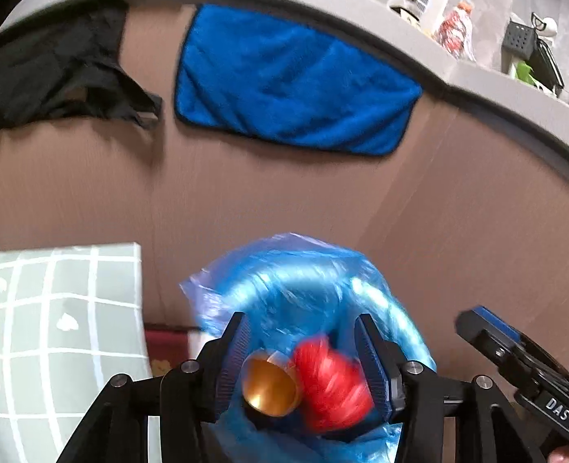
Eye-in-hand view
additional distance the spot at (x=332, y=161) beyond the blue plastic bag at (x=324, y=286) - 5.1 inches
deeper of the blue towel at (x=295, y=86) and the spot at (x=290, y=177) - the spot at (x=290, y=177)
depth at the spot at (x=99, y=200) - 12.7 inches
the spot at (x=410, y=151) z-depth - 15.7 inches
